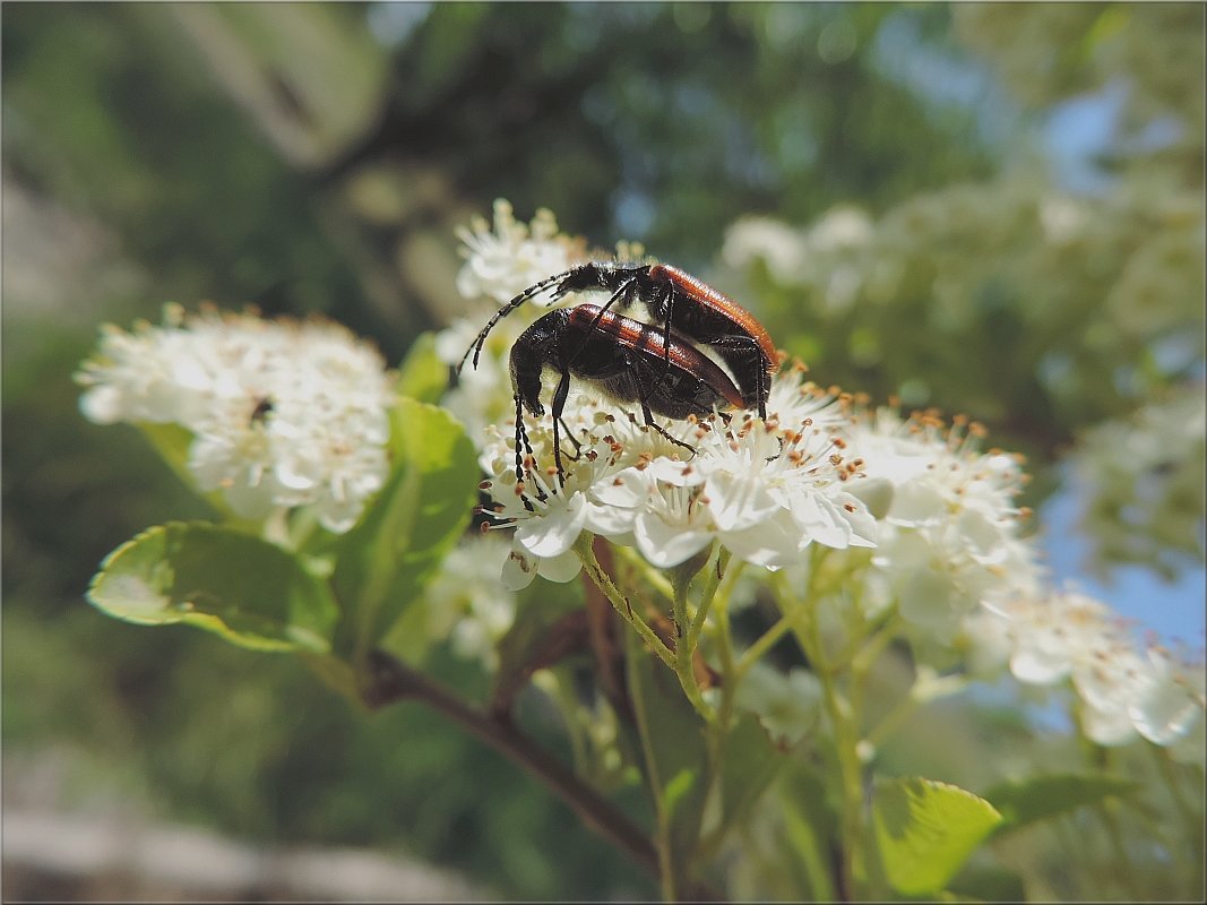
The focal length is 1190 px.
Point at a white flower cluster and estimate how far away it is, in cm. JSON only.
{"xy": [682, 487], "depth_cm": 5.3}
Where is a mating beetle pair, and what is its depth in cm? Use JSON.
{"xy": [638, 347], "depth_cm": 5.5}
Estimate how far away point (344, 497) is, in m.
0.066
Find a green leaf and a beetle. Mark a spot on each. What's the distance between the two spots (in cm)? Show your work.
Green leaf: at (404, 525), depth ≈ 6.8 cm
Beetle: at (670, 313), depth ≈ 5.8 cm
Gap across the image ≈ 1.8 cm
Depth gap = 6.8 − 5.8 = 1.0 cm
Straight-line distance = √(gap across the image² + depth gap²) = √(1.8² + 1.0²) = 2.1 cm
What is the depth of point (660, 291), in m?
0.059
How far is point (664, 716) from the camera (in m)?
0.060
